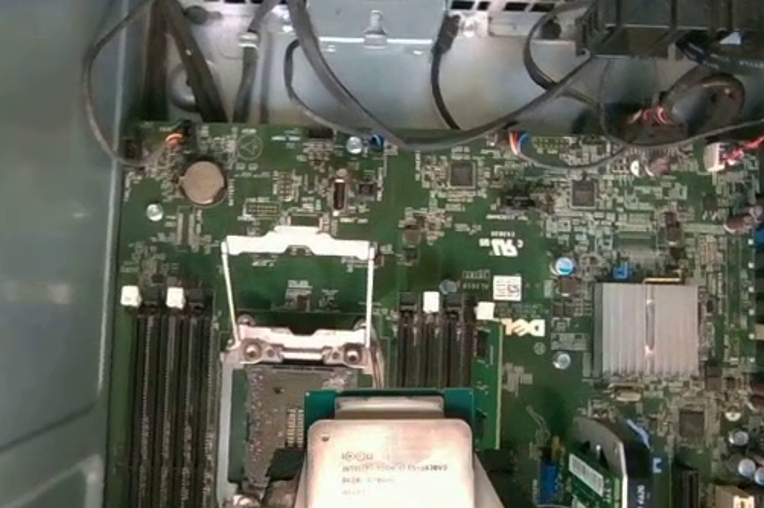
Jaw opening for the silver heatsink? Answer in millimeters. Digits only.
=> 46
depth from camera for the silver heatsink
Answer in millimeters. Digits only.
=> 273
